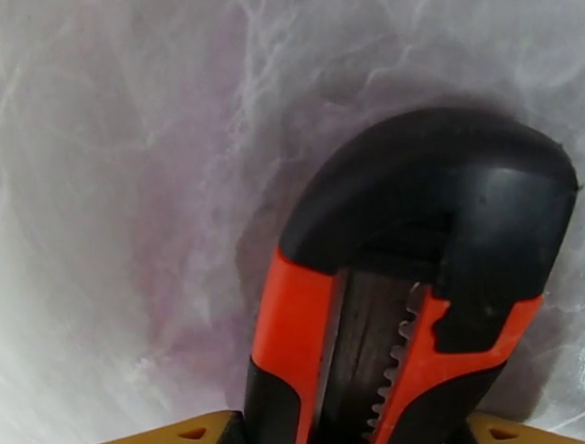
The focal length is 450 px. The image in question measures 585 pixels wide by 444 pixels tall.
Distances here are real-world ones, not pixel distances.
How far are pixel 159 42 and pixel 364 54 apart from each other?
34 millimetres

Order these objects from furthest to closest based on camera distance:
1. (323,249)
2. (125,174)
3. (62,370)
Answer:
(62,370) > (125,174) > (323,249)

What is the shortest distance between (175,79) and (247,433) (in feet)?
0.23

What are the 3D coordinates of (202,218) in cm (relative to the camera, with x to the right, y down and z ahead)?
(-1.6, -0.1, 8.1)

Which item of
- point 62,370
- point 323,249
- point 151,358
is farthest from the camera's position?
point 62,370

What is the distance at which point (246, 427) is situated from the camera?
8.5 cm

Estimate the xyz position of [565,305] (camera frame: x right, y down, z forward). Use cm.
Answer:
(4.7, 1.5, 6.6)

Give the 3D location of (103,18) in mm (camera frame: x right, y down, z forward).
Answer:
(-35, -36, 69)

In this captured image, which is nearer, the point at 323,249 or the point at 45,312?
the point at 323,249

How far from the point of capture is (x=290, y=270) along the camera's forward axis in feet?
0.21

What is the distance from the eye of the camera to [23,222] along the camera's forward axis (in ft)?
0.34

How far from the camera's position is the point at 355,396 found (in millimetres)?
77

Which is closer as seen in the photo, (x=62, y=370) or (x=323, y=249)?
(x=323, y=249)

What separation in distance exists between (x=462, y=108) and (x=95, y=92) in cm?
6.5

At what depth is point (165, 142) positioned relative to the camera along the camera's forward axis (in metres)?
0.08

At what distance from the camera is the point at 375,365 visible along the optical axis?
2.85 inches

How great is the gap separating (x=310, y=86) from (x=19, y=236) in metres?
0.09

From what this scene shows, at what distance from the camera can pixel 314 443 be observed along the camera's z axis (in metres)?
0.09

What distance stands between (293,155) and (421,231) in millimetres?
24

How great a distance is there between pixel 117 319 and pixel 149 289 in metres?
0.02

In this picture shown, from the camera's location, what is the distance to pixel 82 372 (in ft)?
0.42

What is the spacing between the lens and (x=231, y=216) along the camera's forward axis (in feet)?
0.26

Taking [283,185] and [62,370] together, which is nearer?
[283,185]
